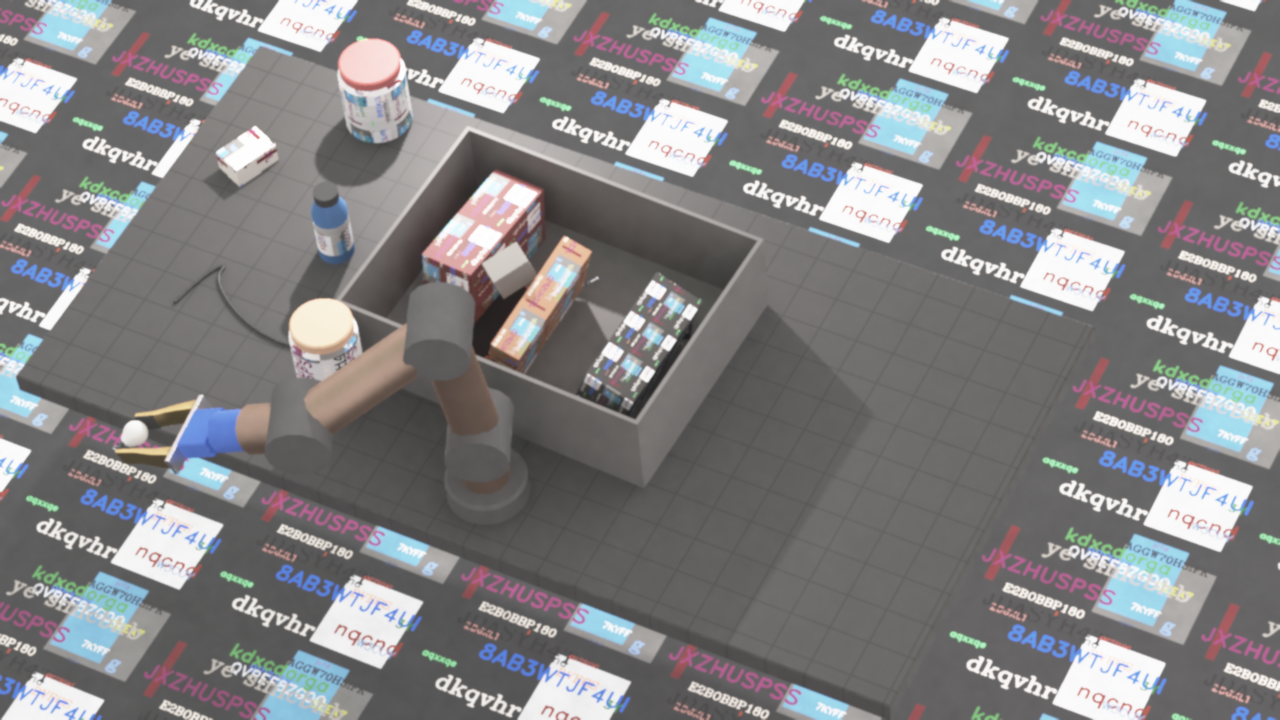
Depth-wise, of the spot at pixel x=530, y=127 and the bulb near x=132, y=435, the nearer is the bulb near x=132, y=435.
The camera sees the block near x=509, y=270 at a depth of 4.4m.
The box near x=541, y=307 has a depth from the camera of 4.4m.
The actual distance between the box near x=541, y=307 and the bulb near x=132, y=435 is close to 0.5m.
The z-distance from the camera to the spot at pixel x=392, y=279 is 4.5m.
